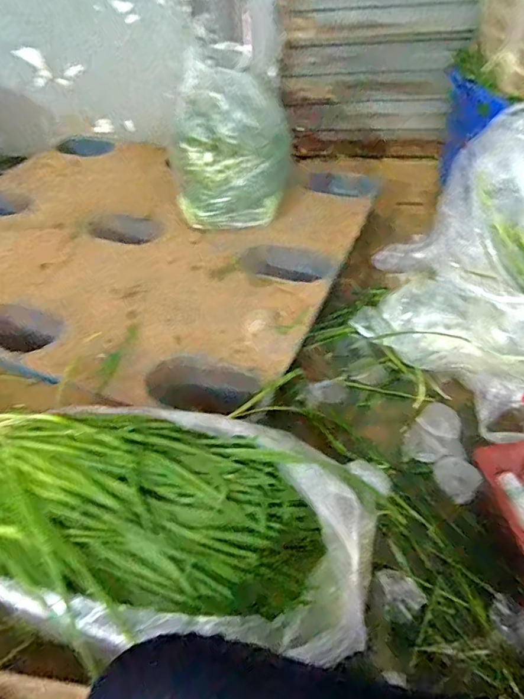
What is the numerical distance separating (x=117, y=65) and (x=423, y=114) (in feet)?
3.330

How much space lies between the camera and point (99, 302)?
1015 mm

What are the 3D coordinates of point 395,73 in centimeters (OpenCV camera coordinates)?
(42.9, -88.8, 146.3)

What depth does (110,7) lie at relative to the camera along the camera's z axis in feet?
4.344

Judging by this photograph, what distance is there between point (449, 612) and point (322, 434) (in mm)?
343

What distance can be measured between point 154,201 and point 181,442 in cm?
81.3

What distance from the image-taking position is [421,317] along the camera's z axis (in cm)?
97.2

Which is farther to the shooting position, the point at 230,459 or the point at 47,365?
the point at 47,365

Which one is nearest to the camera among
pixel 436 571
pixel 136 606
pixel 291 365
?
pixel 136 606

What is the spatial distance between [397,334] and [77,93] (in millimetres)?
1340

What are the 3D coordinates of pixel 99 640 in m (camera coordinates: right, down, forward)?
(-0.182, 0.325, 0.507)

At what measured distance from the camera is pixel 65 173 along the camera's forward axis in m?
1.375

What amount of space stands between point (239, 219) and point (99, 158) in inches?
23.67

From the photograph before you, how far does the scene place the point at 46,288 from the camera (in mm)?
1062

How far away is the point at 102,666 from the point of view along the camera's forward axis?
0.494 metres

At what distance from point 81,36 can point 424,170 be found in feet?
3.805

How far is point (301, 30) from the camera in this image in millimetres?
1421

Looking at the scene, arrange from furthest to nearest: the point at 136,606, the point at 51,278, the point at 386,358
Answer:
the point at 51,278
the point at 386,358
the point at 136,606

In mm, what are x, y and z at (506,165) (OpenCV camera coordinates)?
(470, -354, 873)

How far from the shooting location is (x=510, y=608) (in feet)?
2.176

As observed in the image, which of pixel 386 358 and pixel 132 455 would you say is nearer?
pixel 132 455

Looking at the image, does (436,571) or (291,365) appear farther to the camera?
(291,365)

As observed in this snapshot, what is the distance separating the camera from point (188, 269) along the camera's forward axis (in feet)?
3.502
